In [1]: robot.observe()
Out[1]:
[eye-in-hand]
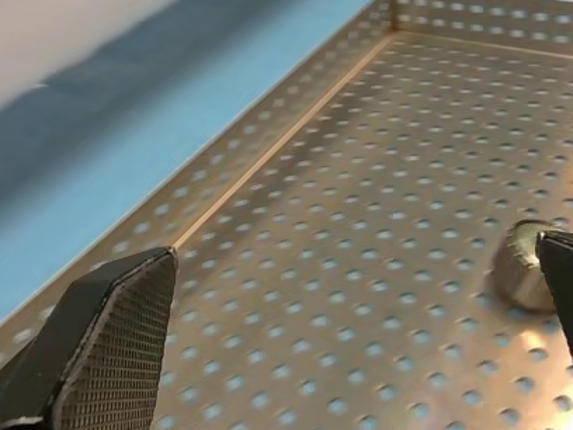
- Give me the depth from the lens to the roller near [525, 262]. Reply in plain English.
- 9.3 inches or so.
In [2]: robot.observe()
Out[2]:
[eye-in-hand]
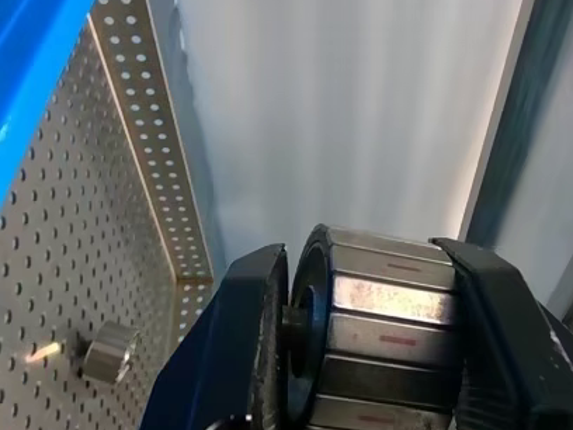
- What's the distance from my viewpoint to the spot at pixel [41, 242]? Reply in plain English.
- Close to 14.0 inches.
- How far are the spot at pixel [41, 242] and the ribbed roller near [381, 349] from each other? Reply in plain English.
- ~12.7 inches
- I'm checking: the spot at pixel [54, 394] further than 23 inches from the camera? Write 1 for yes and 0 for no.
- 0
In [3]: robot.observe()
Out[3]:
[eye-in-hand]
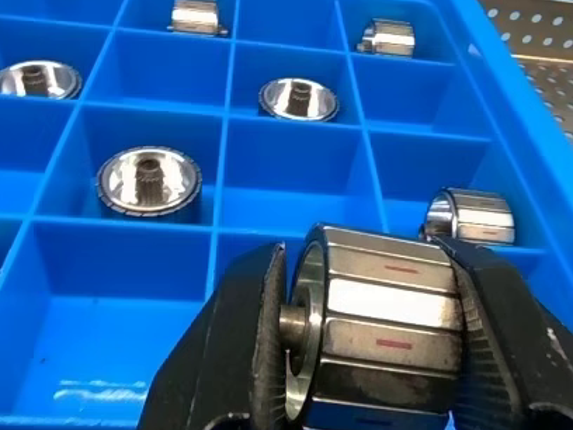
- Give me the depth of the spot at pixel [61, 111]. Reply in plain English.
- Close to 7.6 inches.
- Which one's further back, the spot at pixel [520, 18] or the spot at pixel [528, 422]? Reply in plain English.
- The farther one is the spot at pixel [520, 18].
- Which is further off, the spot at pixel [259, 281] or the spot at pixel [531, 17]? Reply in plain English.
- the spot at pixel [531, 17]
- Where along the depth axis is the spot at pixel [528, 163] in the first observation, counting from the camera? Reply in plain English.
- Around 11.7 inches.
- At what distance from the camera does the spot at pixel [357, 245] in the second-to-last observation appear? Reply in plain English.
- That's 3.5 inches.
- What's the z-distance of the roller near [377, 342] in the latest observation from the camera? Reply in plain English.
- Around 3.0 inches.
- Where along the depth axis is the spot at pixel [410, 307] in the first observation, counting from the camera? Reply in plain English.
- Roughly 10.0 inches from the viewpoint.
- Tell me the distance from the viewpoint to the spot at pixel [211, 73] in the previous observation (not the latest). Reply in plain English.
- About 24.2 inches.
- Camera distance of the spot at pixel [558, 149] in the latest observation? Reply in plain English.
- Depth: 7.3 inches.
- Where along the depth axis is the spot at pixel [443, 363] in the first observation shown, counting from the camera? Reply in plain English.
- 9.2 inches or so.
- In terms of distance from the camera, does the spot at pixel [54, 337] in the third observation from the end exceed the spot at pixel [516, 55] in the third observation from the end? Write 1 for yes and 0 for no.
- 0
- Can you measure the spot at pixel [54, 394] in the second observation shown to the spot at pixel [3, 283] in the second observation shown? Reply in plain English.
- Around 4.2 inches.
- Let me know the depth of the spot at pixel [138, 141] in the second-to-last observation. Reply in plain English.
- About 21.4 inches.
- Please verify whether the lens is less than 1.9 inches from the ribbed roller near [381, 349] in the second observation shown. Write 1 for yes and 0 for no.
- 0
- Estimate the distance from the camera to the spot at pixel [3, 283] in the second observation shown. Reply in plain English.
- Roughly 12.0 inches from the viewpoint.
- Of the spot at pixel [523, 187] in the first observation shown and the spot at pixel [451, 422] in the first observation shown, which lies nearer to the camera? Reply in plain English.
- The spot at pixel [451, 422] in the first observation shown.
